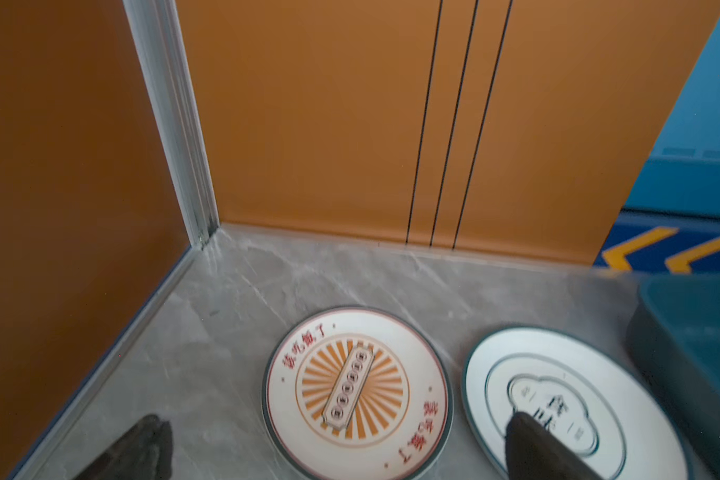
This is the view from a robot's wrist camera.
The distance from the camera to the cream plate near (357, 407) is 0.33 m.
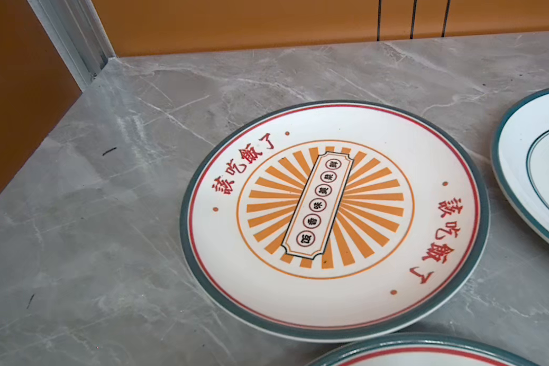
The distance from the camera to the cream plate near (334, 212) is 0.22 m.
